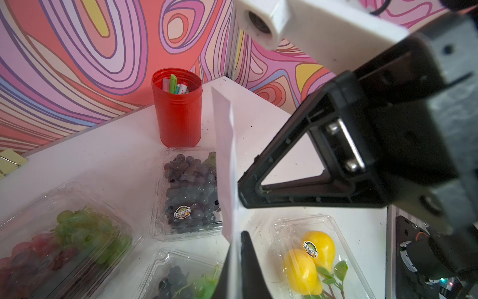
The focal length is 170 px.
Give me the direct distance from the dark grape box located at 189,191 to the lemon box located at 315,256. [cm] Digits only. -> 23.2
Teleop here, how wide is the red pen cup located at 178,116 so I can set the jaws? [cm] Digits only. -> 10.1
Next: the red pen cup located at 178,116 or the dark grape box located at 189,191, which is closer to the camera? -> dark grape box
I want to know how far the lemon box located at 315,256 is from the camera. [cm] Digits only. -> 27.2
